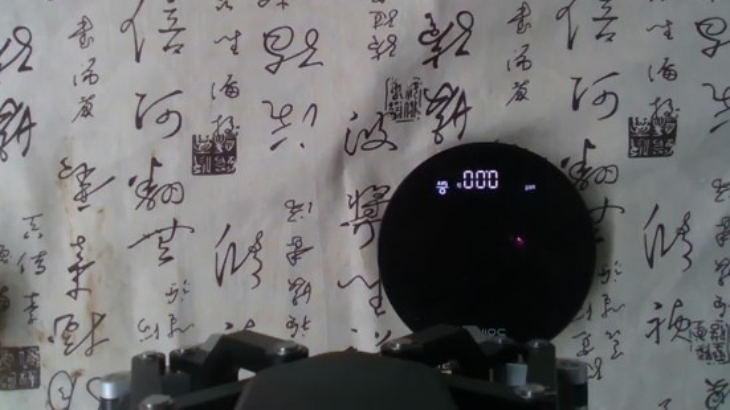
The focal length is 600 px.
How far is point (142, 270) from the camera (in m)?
0.417
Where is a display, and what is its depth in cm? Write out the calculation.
Position in the image: (488, 240)
Opposite edges: (381, 229), (594, 250)
Size in pixels = sqrt((594 - 381)**2 + (250 - 229)**2) = 214 px
Actual size ~ 14.4 cm
Depth = focal length * actual size / size in pixels = 600 * 14.4 / 214 = 40.4 cm
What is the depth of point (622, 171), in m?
0.419
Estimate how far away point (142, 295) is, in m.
0.418
